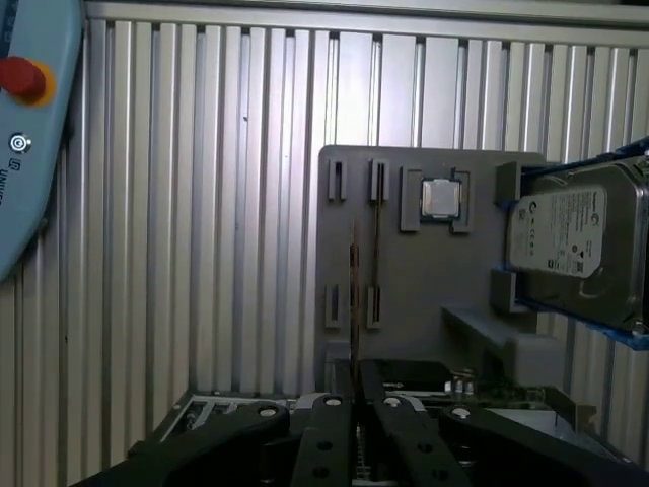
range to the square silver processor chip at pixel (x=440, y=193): 14 inches
